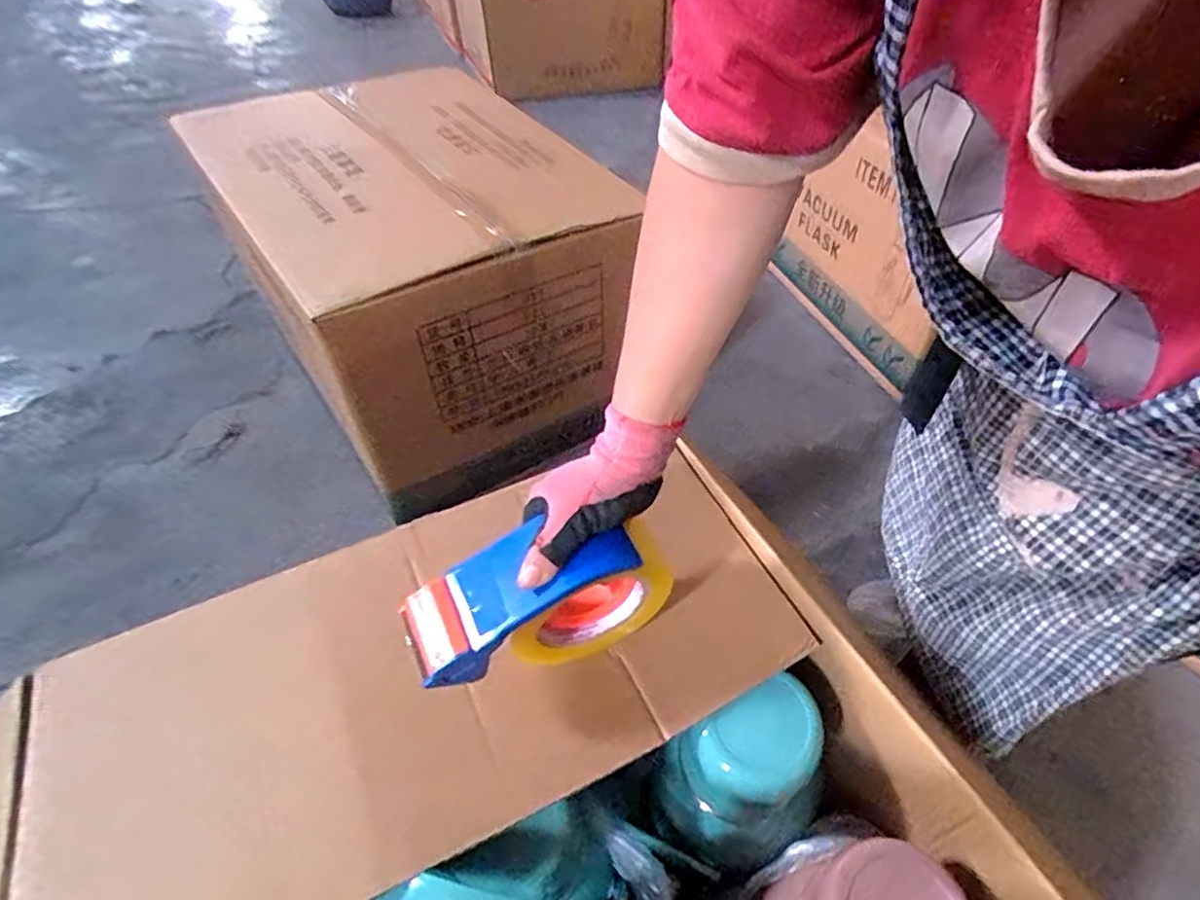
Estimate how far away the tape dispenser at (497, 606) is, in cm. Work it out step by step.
Edges: (407, 637), (658, 554)
Actual size ≈ 18.2 cm
Size in pixels = √((658 − 407)² + (637 − 554)²) = 264 px
Focal length ≈ 620 px
Distance = focal length × actual size ÷ size in pixels = 620 × 18.2 ÷ 264 = 42.7 cm
